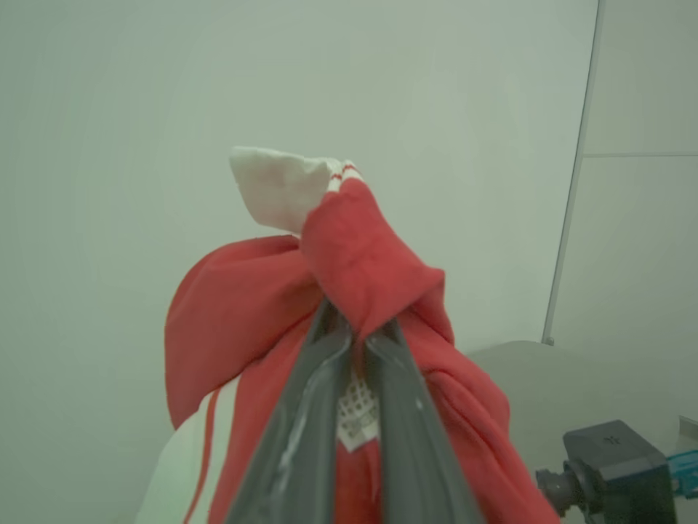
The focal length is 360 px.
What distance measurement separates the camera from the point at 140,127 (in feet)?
1.606

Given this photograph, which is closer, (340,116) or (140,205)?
(140,205)

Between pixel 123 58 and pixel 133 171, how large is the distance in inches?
5.69

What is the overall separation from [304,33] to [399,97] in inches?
10.11

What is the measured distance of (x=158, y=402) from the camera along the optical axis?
0.559 meters

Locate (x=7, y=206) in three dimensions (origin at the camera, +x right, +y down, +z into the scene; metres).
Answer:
(-0.409, -0.067, 0.407)

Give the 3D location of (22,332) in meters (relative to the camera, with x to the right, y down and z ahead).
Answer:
(-0.419, 0.091, 0.432)

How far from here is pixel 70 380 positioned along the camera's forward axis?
47.5 centimetres

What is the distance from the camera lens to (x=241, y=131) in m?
0.583

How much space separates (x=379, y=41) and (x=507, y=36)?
38.6 centimetres

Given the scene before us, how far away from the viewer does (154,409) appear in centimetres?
55.6

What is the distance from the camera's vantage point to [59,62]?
41.8 centimetres

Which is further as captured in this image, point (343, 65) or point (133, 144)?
point (343, 65)

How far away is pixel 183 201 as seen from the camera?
1.787 ft

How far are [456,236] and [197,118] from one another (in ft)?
1.938

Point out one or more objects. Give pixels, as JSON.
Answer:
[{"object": "clothing", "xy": [366, 262]}]

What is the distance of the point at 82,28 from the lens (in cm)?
42.6

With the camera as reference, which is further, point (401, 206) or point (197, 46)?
point (401, 206)
